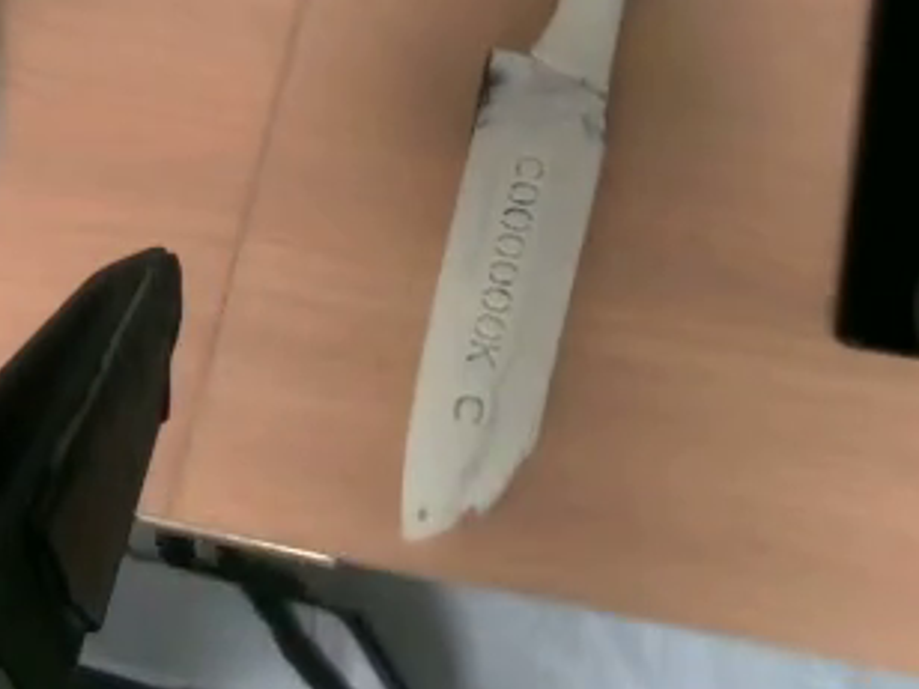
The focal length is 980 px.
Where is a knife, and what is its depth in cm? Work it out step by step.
Position in the image: (526, 198)
Edge pixels: (472, 143), (597, 171)
Size in the image = √((597 − 472)² + (171 − 143)²) = 128 px
True size ≈ 4.1 cm
Distance from the camera = focal length × true size / size in the image = 980 × 4.1 / 128 = 31.4 cm
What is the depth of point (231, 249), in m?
0.32
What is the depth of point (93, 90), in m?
0.33
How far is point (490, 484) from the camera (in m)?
0.29
